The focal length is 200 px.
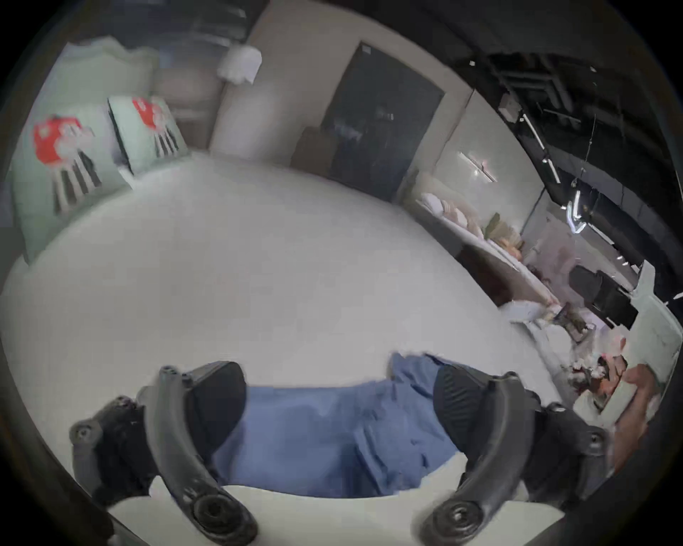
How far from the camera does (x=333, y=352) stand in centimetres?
27.0

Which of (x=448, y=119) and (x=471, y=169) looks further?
(x=471, y=169)

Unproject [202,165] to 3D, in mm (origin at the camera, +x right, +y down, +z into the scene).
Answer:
(-635, -487, 689)

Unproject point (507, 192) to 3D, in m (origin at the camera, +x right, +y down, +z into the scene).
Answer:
(3.607, -1.759, 3.233)

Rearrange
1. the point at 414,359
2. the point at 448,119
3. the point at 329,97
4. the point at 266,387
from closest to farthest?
the point at 266,387 → the point at 414,359 → the point at 329,97 → the point at 448,119

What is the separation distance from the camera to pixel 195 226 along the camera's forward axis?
36.3 cm

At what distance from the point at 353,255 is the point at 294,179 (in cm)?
66.3

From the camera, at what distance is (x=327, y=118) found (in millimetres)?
2101

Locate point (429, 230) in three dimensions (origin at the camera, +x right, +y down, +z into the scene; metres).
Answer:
(1.099, -0.537, 2.367)

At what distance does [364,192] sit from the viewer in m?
2.886

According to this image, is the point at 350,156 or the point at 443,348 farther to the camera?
the point at 350,156

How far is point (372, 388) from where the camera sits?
23.3 cm

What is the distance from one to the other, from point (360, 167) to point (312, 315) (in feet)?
9.220

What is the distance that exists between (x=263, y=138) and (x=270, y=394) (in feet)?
9.025

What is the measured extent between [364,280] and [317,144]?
170.0cm

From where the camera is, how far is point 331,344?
0.280 metres

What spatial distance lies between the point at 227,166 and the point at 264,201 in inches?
17.38

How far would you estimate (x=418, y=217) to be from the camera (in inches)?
103.51

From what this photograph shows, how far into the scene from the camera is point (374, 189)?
9.456ft

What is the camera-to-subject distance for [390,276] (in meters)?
0.511

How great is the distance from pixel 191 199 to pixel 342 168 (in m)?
2.532

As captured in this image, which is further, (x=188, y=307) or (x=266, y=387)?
(x=188, y=307)

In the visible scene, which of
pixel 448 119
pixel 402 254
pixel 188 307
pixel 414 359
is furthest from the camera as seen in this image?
pixel 448 119
